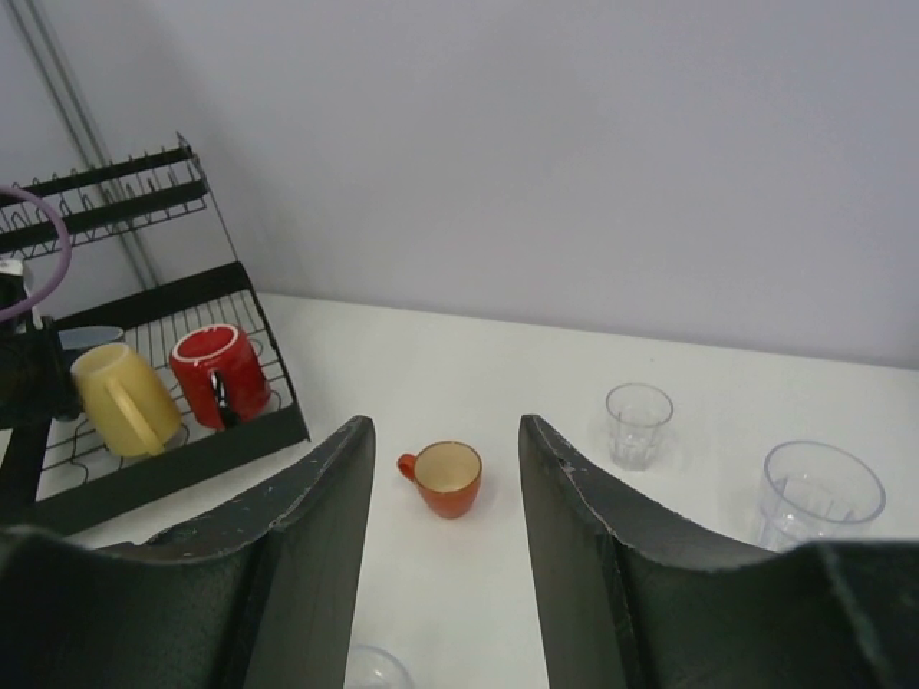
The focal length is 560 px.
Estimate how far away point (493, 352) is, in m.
0.750
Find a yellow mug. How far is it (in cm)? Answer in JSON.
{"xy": [129, 405], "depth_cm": 55.1}
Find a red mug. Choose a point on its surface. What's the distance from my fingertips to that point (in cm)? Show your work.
Where the fingertips would meet: pixel (445, 425), depth ≈ 14.9 cm
Red mug: pixel (216, 365), depth ≈ 57.7 cm
Ahead = object depth − fingertip depth = 57.7 − 14.9 = 42.8 cm
Right of the fingertips ≈ -24.7 cm
Down from the fingertips ≈ -0.4 cm
Total distance = √(ahead² + right² + down²) = √(42.8² + (-24.7)² + (-0.4)²) = 49.4 cm
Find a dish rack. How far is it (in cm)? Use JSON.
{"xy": [72, 495], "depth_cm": 50.7}
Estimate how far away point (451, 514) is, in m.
0.528
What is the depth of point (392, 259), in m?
0.812
